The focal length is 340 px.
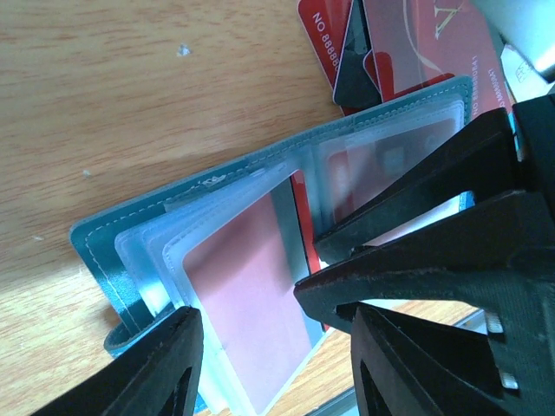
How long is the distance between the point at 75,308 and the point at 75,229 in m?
0.030

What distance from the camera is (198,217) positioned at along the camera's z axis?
99 mm

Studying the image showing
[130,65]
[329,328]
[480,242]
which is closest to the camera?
[480,242]

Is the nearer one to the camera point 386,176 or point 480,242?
point 480,242

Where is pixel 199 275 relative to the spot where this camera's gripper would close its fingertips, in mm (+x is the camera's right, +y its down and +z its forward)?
(-22, -14, 2)

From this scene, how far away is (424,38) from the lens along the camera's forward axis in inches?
5.03

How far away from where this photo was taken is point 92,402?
0.168ft

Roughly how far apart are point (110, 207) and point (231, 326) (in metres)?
0.054

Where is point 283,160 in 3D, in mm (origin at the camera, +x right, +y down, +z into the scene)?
(3, -15, 116)

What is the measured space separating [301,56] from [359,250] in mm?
74

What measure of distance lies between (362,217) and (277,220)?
0.031 metres

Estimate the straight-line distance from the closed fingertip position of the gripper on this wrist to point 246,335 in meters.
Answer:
0.027

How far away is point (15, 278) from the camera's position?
0.098m

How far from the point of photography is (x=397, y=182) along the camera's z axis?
0.116 metres

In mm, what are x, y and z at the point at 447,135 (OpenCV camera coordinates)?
(68, -28, 133)

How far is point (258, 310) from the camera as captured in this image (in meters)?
0.120

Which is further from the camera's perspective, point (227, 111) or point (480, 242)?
point (227, 111)

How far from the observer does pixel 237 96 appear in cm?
10.6

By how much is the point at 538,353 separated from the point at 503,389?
0.075ft

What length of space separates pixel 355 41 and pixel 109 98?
81 mm

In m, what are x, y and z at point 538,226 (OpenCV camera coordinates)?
(0.049, 0.004, 0.062)

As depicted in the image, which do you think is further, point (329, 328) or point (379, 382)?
point (329, 328)

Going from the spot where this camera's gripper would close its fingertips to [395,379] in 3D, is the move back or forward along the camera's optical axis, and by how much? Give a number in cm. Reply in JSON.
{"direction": "back", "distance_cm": 3.0}

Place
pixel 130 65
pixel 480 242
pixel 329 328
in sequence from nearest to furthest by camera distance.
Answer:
1. pixel 480 242
2. pixel 130 65
3. pixel 329 328

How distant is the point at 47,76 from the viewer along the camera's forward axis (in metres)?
0.083

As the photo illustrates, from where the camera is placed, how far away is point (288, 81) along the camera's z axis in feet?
0.368

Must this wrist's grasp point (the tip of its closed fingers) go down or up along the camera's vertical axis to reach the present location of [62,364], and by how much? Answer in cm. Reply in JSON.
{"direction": "down", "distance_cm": 2.1}
